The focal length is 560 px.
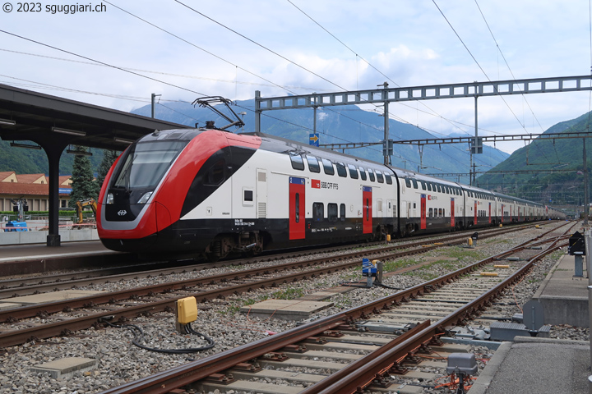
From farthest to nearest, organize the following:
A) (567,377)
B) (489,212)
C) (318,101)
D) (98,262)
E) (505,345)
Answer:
(489,212), (318,101), (98,262), (505,345), (567,377)

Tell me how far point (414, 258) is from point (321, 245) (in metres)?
7.28

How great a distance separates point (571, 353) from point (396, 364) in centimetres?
169

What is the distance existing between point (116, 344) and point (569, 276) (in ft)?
32.2

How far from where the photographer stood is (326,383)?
4926 millimetres

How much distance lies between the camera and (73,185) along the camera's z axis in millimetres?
72125

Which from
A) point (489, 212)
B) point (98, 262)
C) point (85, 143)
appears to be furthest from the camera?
point (489, 212)

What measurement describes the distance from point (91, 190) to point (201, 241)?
62.5 metres

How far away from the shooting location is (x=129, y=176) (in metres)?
14.3

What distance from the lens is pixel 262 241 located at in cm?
1784

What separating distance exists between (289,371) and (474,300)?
4.79 meters

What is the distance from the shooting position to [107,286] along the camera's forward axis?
1195cm

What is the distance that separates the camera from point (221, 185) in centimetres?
1523

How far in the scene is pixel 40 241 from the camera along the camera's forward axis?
87.1 ft

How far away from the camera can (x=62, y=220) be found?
51.5 meters

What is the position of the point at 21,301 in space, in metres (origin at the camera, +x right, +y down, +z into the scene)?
(-4.82, 1.84, 9.76)

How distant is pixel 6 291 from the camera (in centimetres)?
1074

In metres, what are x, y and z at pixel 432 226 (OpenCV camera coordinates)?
(8.70, 1.86, 35.31)

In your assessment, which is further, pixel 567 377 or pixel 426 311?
pixel 426 311

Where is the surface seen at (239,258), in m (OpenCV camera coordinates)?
(-1.87, 2.03, 18.44)

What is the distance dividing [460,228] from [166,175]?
36398mm

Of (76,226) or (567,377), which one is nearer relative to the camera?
(567,377)

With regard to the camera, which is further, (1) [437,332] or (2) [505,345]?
(1) [437,332]
